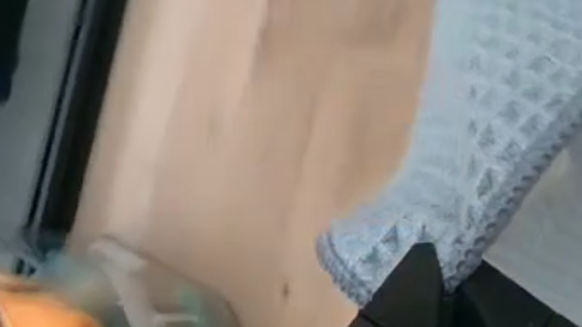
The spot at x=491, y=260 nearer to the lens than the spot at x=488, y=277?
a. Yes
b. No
b

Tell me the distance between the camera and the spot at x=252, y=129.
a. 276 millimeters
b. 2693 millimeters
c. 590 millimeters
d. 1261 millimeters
a

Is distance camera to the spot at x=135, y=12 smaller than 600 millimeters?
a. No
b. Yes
b

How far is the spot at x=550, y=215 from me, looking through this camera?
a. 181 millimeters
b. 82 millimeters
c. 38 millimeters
a

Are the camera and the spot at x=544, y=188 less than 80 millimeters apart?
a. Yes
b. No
b

